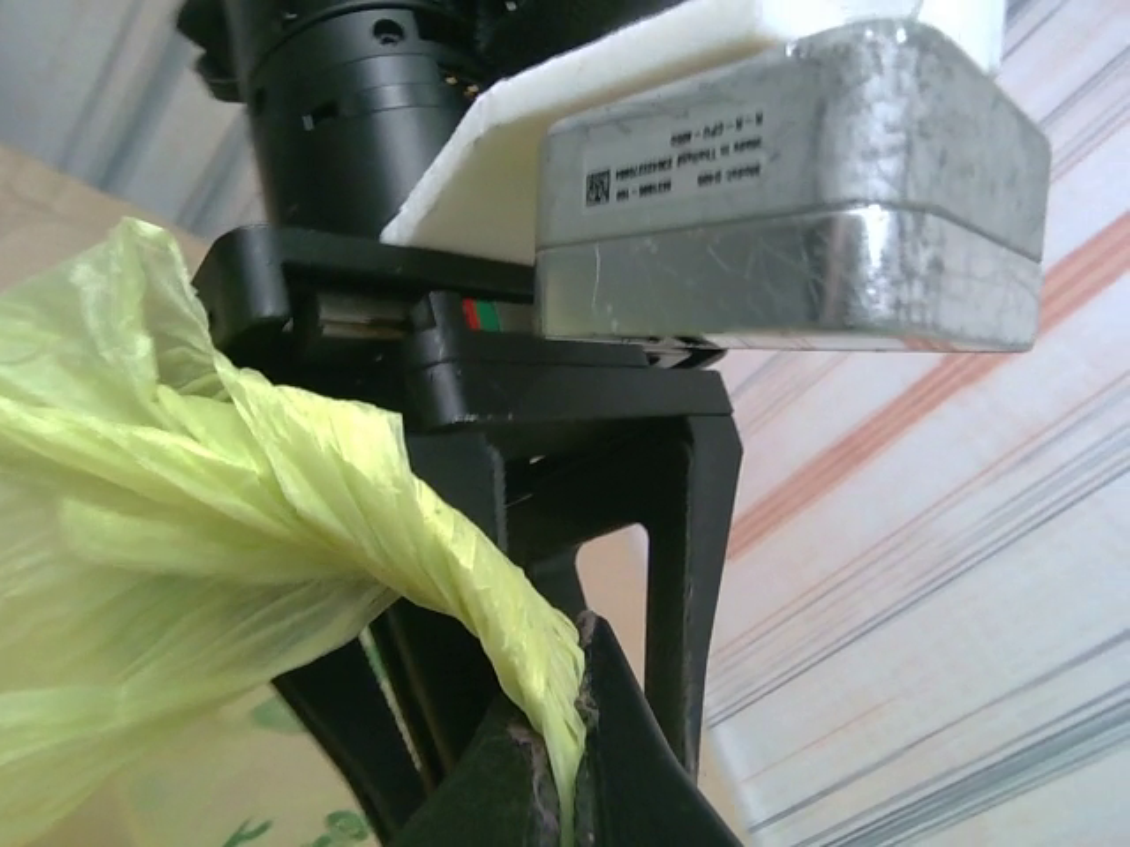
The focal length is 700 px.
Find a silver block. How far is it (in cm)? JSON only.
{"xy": [837, 189], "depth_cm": 5.0}
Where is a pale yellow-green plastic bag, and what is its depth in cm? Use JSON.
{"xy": [135, 475], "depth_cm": 6.7}
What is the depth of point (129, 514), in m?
0.072
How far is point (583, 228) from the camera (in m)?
0.067
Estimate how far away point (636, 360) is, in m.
0.120
